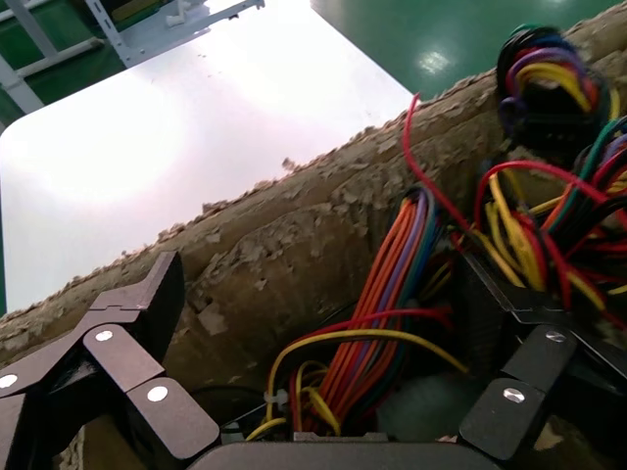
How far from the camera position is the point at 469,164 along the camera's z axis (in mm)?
177

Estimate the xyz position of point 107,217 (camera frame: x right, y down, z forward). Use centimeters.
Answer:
(-26.9, -2.2, 54.3)

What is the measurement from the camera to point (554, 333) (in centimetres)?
10.3

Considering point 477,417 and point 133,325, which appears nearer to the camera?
point 477,417

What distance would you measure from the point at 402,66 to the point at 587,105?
160.8cm

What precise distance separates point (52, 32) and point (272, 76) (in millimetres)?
2194

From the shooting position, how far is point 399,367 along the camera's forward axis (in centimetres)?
16.0

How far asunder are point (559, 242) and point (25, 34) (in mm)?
2795

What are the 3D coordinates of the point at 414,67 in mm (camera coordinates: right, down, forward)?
(371, -619, 1601)

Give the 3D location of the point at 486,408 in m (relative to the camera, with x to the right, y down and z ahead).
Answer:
(0.032, 0.032, 0.080)

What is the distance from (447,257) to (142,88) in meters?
0.668

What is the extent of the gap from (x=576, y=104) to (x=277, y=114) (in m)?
0.489

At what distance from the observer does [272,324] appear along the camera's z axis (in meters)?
0.187

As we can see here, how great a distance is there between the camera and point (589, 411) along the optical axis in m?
0.098

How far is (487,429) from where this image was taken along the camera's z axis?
0.249ft

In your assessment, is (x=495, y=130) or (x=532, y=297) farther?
(x=495, y=130)

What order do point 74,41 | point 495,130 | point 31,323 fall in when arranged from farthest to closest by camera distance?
point 74,41 > point 495,130 > point 31,323

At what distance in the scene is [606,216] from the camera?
0.417ft

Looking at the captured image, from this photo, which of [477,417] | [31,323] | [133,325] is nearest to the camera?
[477,417]

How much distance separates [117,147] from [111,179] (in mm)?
64

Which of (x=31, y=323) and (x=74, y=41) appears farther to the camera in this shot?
(x=74, y=41)

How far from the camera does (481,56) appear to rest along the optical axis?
1.567 meters

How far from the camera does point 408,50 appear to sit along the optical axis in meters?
1.660
